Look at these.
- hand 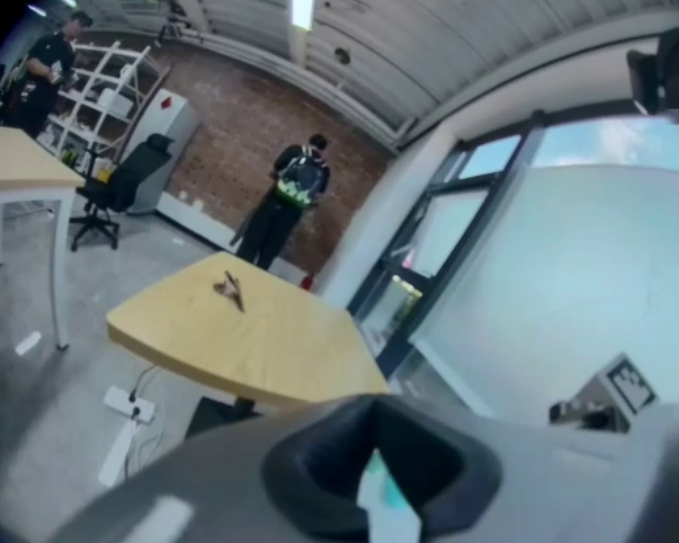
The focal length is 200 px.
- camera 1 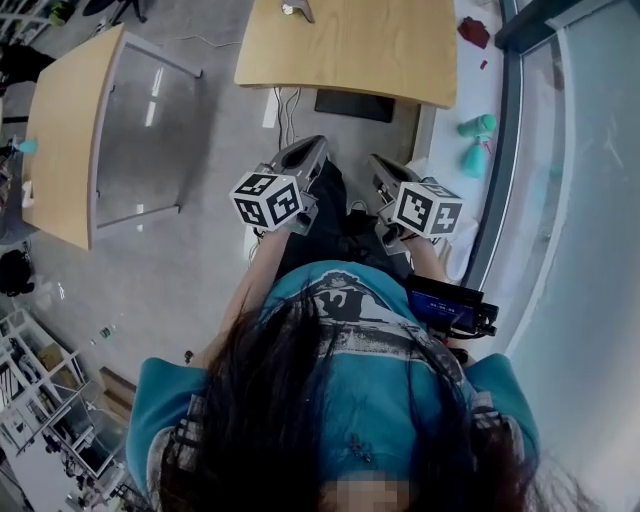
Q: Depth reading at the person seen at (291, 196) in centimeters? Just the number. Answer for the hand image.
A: 161.2
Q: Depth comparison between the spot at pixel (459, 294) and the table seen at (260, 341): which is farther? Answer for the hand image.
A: spot at pixel (459, 294)
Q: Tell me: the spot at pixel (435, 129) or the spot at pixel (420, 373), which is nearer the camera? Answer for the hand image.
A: spot at pixel (420, 373)
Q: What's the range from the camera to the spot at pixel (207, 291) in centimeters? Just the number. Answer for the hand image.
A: 47.4
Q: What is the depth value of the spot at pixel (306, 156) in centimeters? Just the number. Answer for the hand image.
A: 161.9
